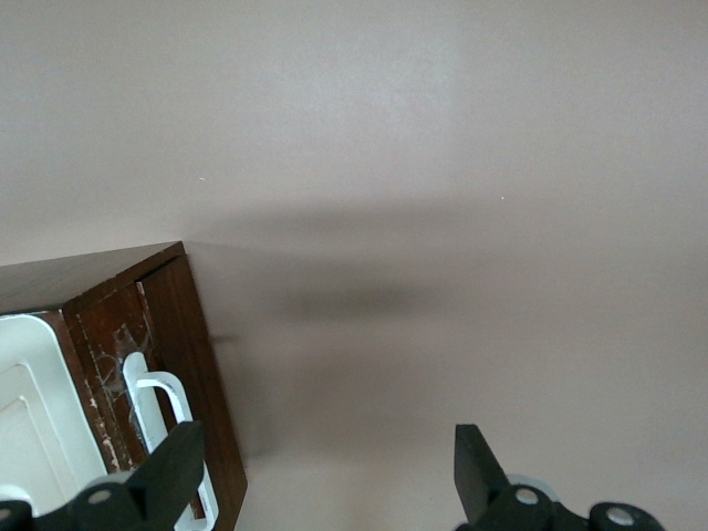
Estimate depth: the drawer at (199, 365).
49.0 cm.

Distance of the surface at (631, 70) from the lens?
42.8 cm.

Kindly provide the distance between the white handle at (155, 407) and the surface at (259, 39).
36.1 cm.

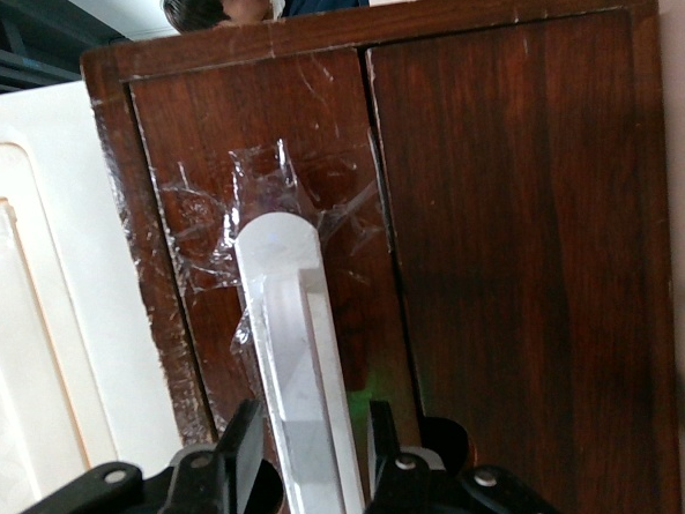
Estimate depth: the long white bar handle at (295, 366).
14.1 cm.

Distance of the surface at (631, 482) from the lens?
20.4 cm.

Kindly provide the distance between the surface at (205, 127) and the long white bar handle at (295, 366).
8.7 cm.

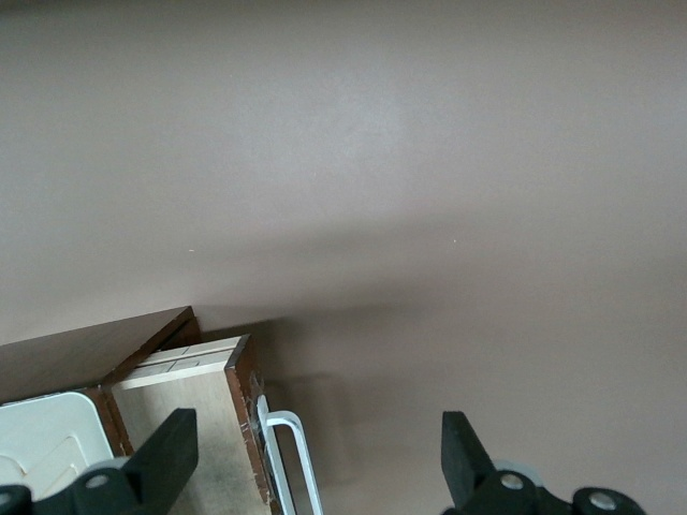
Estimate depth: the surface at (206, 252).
52.3 cm.

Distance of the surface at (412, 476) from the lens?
60.6 cm.

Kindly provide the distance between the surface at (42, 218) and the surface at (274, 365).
34.3 cm.

